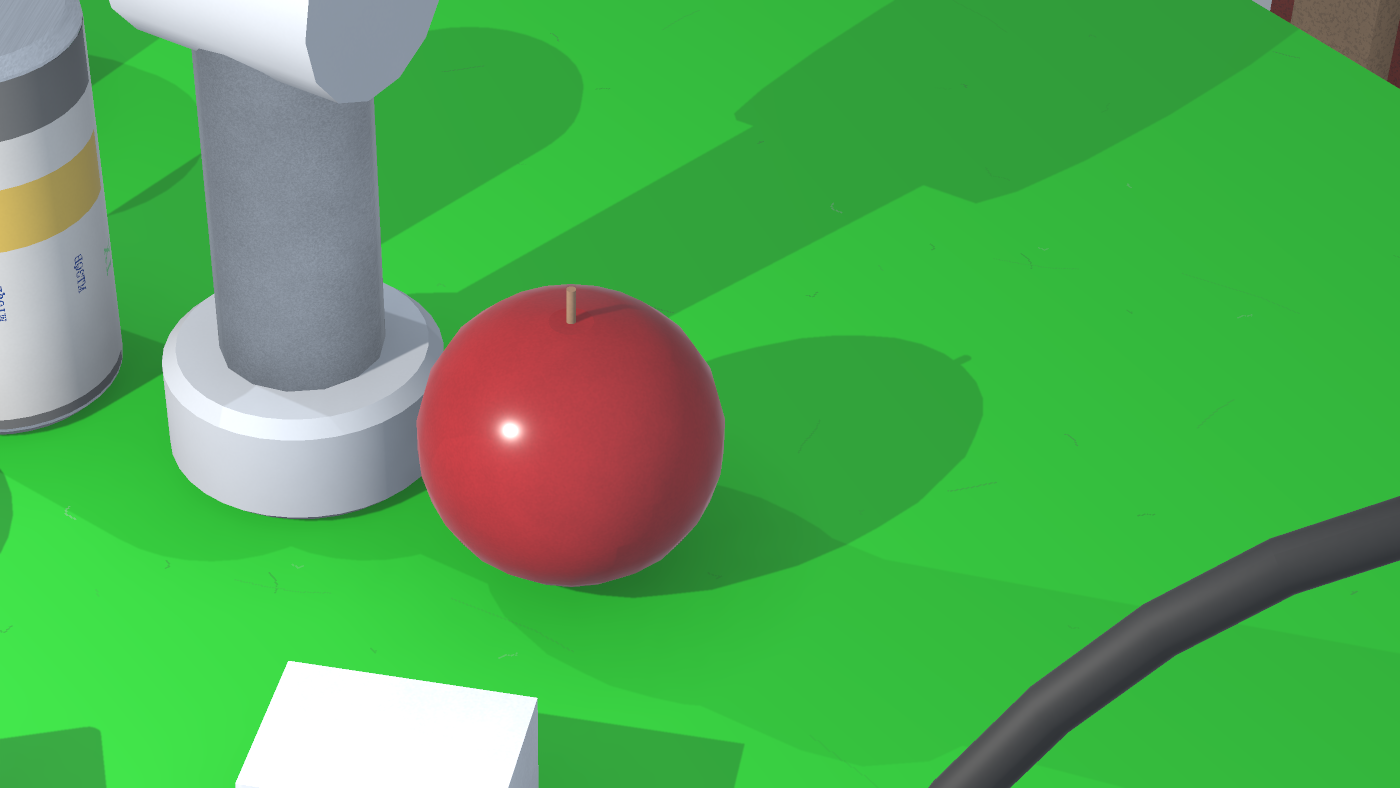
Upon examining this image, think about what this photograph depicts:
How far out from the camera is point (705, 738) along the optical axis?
2.390 ft

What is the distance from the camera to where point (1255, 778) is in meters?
0.723

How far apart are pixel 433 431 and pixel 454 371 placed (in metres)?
0.016

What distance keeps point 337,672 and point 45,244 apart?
0.562 ft

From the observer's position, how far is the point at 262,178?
0.737 m

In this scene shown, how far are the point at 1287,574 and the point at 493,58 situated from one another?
2.160ft

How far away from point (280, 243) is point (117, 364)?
106 millimetres

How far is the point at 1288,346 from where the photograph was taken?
0.866 metres

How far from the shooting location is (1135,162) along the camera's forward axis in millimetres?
944

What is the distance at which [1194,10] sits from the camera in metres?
1.022

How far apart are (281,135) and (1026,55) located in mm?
348

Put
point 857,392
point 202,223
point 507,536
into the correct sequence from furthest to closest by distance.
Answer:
point 202,223
point 857,392
point 507,536

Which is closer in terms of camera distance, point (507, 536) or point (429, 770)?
point (429, 770)

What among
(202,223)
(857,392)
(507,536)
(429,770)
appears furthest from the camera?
(202,223)

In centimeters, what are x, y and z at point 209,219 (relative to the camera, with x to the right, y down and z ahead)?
(-13.0, -4.6, 76.4)

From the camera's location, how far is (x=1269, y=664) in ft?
2.480

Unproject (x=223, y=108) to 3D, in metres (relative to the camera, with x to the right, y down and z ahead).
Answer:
(-0.121, -0.072, 0.728)

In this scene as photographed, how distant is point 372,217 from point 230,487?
86 mm

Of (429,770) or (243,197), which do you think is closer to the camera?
(429,770)

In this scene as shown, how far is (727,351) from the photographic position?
857 millimetres

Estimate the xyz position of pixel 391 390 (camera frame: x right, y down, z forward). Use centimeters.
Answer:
(-8.4, -0.1, 78.0)

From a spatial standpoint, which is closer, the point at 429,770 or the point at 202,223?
the point at 429,770

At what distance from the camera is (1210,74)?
988 millimetres
